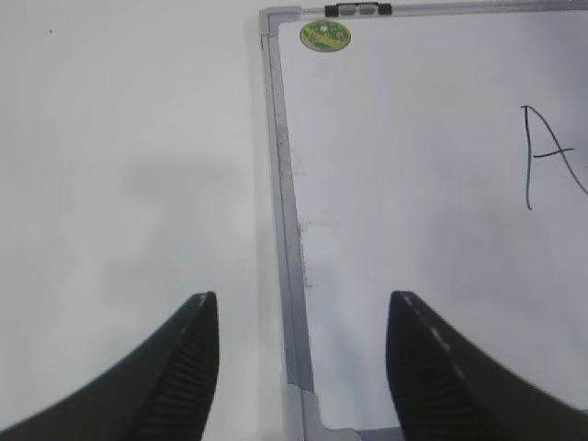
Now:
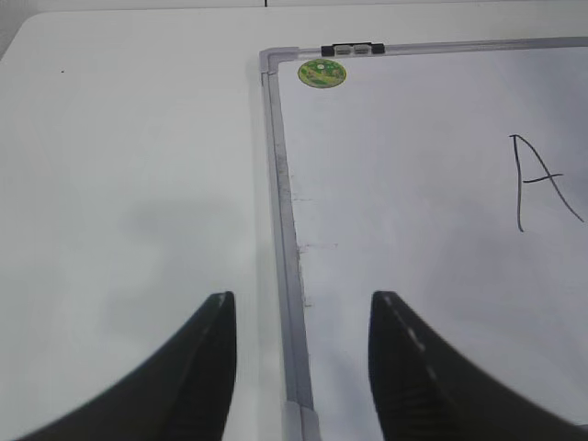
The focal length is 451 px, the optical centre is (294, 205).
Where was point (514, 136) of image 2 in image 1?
[525, 107]
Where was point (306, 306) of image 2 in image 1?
[307, 286]
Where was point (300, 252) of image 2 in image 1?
[302, 229]
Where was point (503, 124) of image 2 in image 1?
[514, 94]
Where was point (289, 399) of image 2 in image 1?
[289, 382]
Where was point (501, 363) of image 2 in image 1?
[504, 345]
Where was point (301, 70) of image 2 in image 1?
[303, 32]
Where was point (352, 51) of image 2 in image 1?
[357, 12]
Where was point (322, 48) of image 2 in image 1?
[326, 7]
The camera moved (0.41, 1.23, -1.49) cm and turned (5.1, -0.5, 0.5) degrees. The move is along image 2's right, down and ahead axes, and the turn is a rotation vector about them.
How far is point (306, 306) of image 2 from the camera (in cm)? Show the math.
In image 1: (307, 286)
Lens distortion: small
Corrected for the turn = (307, 286) rotated by (-5.1, 0.5, -0.5) degrees = (312, 328)
Parallax in y = 328 - 306 = 22 px
Pixels from centre = 328 - 205 = 123 px
Depth = (focal length · move down - pixels from centre · move ahead) / parallax = (451 · 1.23 - 123 · (-1.49)) / 22 = (554.73 - (-183.27)) / 22 = 738 / 22 = 33.5 cm
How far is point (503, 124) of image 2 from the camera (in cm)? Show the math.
In image 1: (514, 94)
Lens distortion: small
Corrected for the turn = (514, 94) rotated by (-5.1, 0.5, -0.5) degrees = (514, 134)
Parallax in x = 514 - 503 = 11 px
Pixels from centre = 514 - 294 = 220 px
Depth = (focal length · move right - pixels from centre · move ahead) / parallax = (451 · 0.41 - 220 · (-1.49)) / 11 = (184.91 - (-327.8)) / 11 = 512.71 / 11 = 46.6 cm
